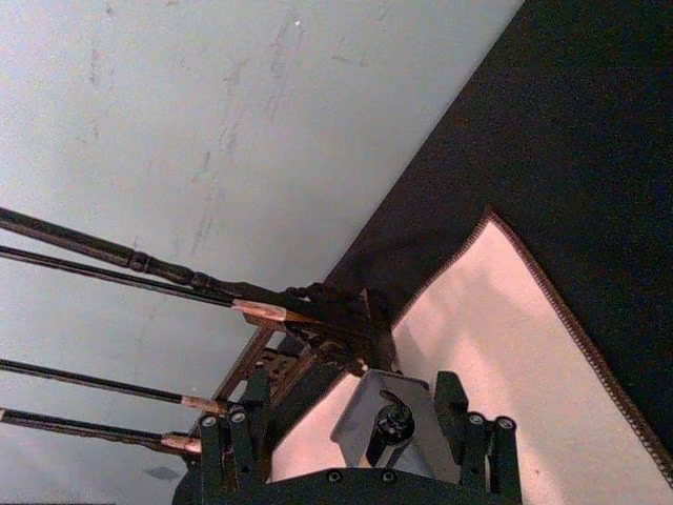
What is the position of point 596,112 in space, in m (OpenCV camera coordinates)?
(0.150, -0.081, 0.235)

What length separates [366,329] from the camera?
1.094 ft

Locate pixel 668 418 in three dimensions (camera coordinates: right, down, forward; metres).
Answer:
(0.131, 0.065, 0.161)

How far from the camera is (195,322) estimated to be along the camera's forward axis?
55.5 centimetres

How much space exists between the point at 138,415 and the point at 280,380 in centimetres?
46.1

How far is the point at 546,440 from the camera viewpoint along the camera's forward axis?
20.0 centimetres

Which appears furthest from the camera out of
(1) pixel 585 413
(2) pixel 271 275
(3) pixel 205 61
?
(2) pixel 271 275

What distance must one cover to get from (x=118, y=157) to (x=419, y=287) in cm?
30.1

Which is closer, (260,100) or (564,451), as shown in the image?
(564,451)

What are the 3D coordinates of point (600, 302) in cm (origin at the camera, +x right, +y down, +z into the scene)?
(12.9, 2.4, 19.9)

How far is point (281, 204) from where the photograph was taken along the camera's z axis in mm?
443

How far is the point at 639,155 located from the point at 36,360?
2.324 ft

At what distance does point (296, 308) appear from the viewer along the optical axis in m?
0.302

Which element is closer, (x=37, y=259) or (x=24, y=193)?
(x=37, y=259)

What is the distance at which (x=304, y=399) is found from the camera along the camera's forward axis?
0.446 m

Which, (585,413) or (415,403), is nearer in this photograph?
(585,413)

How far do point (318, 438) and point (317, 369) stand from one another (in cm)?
6.6

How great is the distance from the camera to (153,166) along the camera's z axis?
0.398m

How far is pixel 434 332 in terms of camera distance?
11.67 inches

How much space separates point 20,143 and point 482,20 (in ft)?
1.373

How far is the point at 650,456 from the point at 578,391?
3.6cm

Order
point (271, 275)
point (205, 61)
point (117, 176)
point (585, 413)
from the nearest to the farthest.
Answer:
1. point (585, 413)
2. point (205, 61)
3. point (117, 176)
4. point (271, 275)

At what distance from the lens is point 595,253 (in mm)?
209
